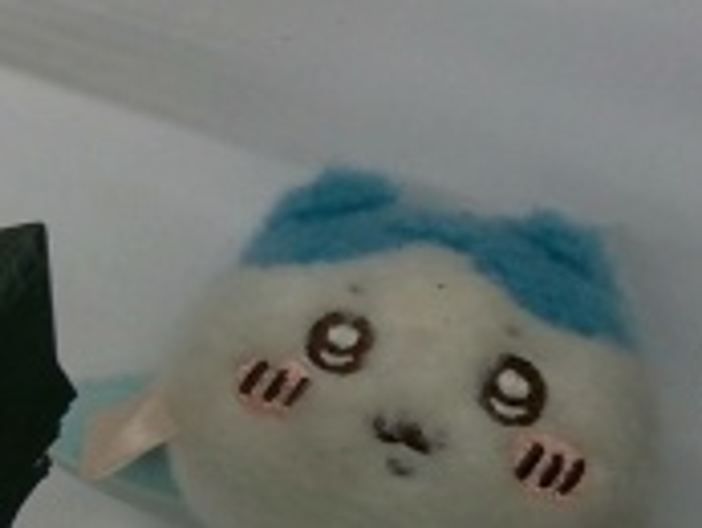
> Of the spot at pixel (651, 428) and the spot at pixel (79, 440), which is a longer way from the camera?
The spot at pixel (79, 440).
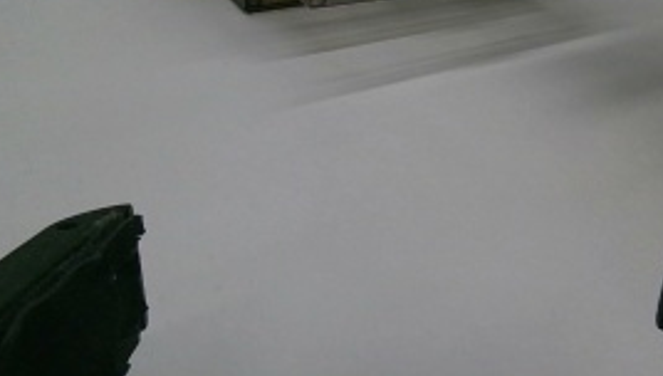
> Of the spot at pixel (72, 16) and the spot at pixel (221, 256), which is a longer way from the camera?
The spot at pixel (72, 16).
